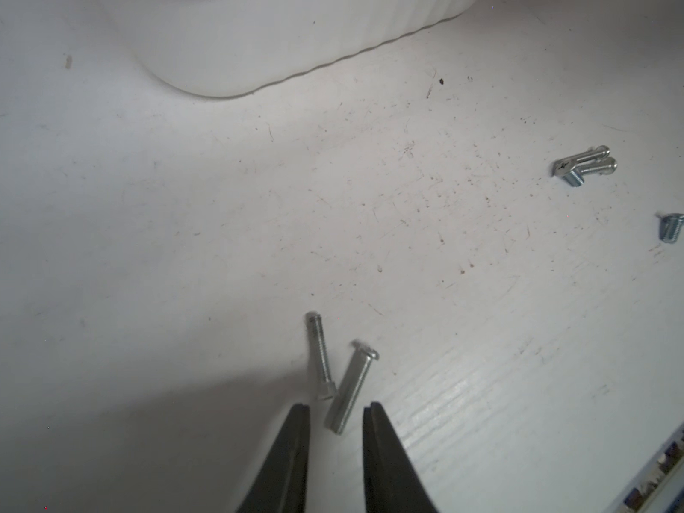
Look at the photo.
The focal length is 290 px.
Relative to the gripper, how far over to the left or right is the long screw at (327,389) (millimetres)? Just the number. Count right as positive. -4
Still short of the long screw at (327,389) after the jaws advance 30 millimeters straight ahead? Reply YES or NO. NO
